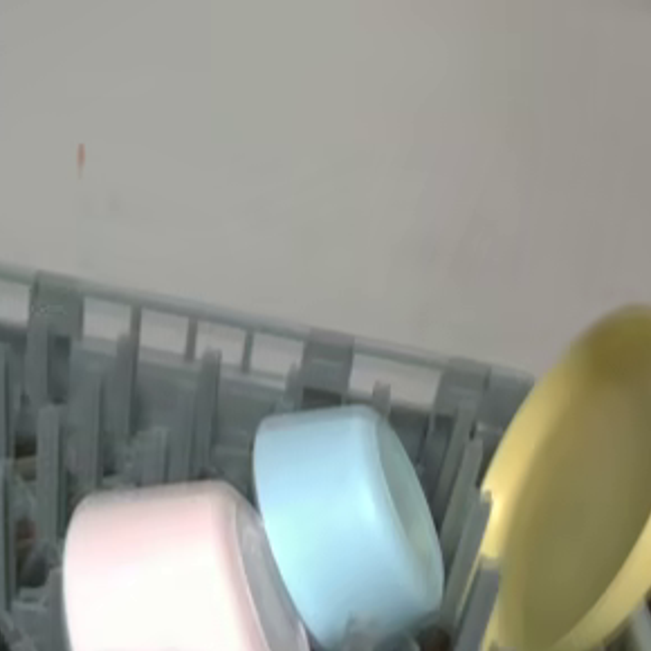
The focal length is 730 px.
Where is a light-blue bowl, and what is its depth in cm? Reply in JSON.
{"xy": [351, 535], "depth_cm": 28.6}
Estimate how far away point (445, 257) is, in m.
0.591
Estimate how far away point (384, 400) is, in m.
0.509
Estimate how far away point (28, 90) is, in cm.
53.4
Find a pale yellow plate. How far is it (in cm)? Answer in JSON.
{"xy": [596, 468], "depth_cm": 36.2}
